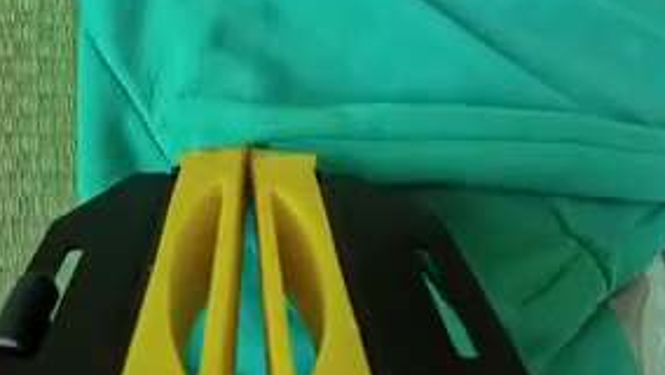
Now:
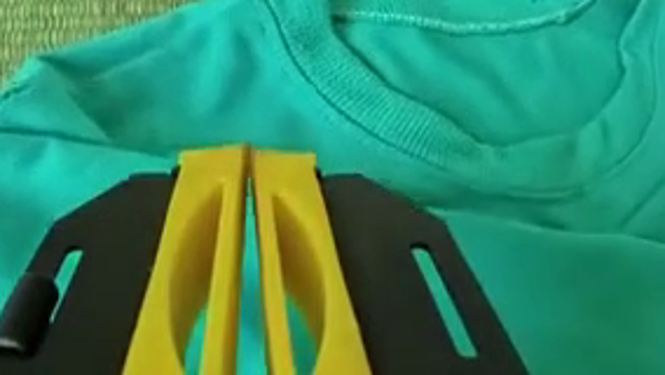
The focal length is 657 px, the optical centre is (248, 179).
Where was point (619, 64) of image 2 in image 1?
out of view
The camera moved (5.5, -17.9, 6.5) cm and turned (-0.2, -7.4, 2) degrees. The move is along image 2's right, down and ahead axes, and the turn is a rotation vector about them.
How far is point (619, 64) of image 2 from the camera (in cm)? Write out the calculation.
Match in image 1: out of view, so can't triangulate
Estimated depth ~ 35.1 cm
